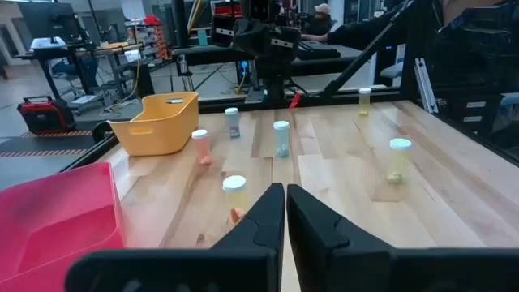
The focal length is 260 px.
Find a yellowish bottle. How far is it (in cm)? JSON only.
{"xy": [401, 144], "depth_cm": 35.6}
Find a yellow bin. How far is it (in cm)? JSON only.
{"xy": [156, 134], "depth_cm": 47.1}
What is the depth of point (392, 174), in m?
0.357
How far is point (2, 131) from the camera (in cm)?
266.9
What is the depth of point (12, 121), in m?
2.909
